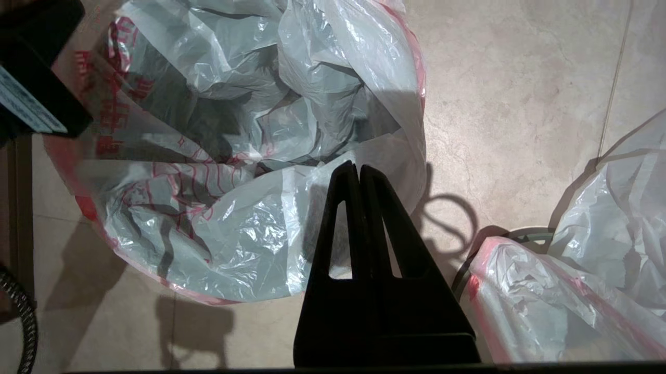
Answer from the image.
is the camera less than 80 cm away from the spot at pixel x=525, y=174
Answer: Yep
Give the depth of the spot at pixel x=631, y=41 relative to the camera.
Answer: Around 41.4 cm
The spot at pixel x=464, y=161 and the spot at pixel x=36, y=231: which of them is farther from the lens?
Answer: The spot at pixel x=36, y=231
How long would a straight line from the spot at pixel x=589, y=68 to the spot at pixel x=464, y=161 be?
Answer: Around 19.1 cm
In this image, which is closer: the spot at pixel x=40, y=221 or the spot at pixel x=589, y=68?
Answer: The spot at pixel x=589, y=68
Let me know the depth of the spot at pixel x=8, y=198.
Answer: Around 58.4 cm
How far apart, point to point, are the spot at pixel x=631, y=41 and the spot at pixel x=525, y=174?
Answer: Around 20.2 cm
